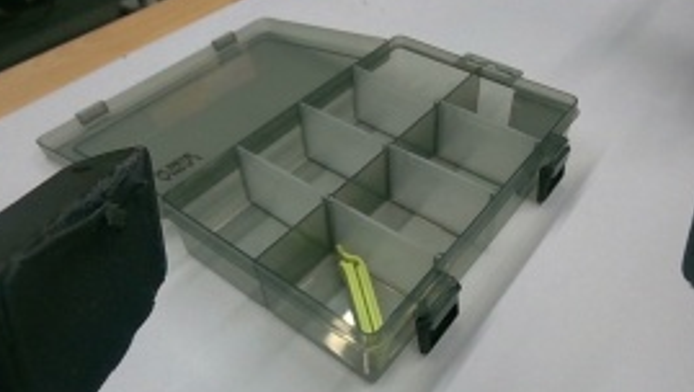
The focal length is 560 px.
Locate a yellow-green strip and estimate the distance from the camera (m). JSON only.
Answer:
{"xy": [359, 292], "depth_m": 0.263}

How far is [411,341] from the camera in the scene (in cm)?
25.4

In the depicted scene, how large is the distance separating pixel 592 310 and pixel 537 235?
0.167 feet

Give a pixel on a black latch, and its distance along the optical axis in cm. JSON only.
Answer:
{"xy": [437, 315], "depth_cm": 23.5}

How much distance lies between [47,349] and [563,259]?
0.26m

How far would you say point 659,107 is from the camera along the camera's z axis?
0.37m

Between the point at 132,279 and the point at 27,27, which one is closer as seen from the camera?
the point at 132,279

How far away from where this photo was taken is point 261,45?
1.461 feet

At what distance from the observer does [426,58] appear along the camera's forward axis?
365mm

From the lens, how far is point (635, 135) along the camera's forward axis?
0.35 metres

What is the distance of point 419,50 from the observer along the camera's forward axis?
0.37 meters

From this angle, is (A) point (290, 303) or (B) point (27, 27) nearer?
(A) point (290, 303)

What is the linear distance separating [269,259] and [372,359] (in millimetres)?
64

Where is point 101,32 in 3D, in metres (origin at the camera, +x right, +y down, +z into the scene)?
(-0.219, -0.147, 0.517)

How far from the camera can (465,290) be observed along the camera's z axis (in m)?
0.27

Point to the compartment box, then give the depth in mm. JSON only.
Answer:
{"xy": [354, 181], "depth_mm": 280}

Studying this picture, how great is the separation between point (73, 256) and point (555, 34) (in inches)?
17.97

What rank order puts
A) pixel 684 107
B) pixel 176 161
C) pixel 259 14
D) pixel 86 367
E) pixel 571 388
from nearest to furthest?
pixel 86 367, pixel 571 388, pixel 176 161, pixel 684 107, pixel 259 14

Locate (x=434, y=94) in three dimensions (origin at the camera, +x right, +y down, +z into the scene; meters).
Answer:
(0.059, -0.068, 0.374)

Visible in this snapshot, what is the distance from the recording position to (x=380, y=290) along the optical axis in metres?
0.27
